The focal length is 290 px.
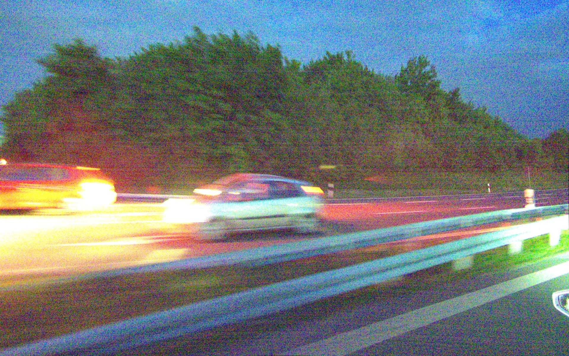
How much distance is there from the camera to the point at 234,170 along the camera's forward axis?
2387 centimetres

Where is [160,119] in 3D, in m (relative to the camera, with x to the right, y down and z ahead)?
(-9.54, -4.41, 22.01)

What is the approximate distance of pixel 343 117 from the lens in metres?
28.5

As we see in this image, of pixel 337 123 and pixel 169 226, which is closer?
pixel 169 226

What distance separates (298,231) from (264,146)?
61.7ft

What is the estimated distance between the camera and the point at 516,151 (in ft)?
158

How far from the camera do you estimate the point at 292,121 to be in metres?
28.3

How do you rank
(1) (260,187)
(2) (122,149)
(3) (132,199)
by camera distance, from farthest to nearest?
1. (2) (122,149)
2. (3) (132,199)
3. (1) (260,187)

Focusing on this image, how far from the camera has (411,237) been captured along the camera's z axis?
21.7 ft

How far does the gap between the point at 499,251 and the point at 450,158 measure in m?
32.0

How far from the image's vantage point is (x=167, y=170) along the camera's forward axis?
21890 mm

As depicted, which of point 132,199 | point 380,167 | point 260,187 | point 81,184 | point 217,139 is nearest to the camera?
point 260,187

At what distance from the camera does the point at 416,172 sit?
33339 millimetres

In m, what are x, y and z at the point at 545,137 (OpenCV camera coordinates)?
(50.30, -7.91, 56.82)

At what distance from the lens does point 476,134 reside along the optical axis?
165 ft

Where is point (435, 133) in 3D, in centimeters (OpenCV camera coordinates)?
(2004, -596, 3930)

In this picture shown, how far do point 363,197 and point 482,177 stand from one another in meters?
24.4

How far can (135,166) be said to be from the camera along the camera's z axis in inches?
830

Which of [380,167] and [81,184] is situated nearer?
[81,184]

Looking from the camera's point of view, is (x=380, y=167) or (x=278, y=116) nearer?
(x=278, y=116)

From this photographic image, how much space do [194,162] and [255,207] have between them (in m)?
17.5

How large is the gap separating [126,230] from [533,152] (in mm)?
59547

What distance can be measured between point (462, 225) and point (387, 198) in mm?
14935
